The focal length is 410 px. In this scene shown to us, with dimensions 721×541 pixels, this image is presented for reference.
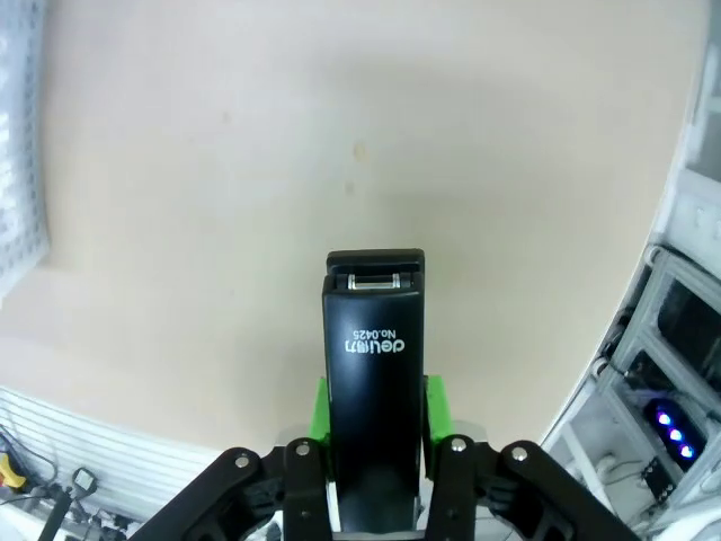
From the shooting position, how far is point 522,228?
245 mm

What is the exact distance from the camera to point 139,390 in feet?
0.996

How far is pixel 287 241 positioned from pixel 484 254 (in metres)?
0.125

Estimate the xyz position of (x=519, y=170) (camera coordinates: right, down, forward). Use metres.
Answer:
(0.097, -0.065, 0.228)

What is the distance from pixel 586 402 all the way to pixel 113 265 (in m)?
1.787

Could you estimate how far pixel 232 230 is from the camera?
243 millimetres

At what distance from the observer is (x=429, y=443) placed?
0.121 meters

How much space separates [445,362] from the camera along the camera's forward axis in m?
0.292

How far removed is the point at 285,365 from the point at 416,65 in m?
0.219

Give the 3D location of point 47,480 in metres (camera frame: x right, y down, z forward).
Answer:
(-0.674, 0.437, 0.607)

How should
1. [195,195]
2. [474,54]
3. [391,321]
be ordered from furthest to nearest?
[195,195] → [474,54] → [391,321]

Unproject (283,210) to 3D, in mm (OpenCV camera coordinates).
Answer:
(-46, -41, 237)

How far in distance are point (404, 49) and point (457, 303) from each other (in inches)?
6.50

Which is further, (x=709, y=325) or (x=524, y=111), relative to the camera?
(x=709, y=325)

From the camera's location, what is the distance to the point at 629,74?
19.6 centimetres

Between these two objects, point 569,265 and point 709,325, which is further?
point 709,325

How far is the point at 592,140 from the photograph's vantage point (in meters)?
0.218

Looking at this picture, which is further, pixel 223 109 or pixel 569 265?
pixel 569 265

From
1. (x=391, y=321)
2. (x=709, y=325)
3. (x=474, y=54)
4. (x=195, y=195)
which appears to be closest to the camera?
(x=391, y=321)

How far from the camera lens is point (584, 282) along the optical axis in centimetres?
26.4

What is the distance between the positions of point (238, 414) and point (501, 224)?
0.250m

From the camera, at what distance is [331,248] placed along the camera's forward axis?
249 millimetres

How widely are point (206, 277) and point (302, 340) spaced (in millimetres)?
79
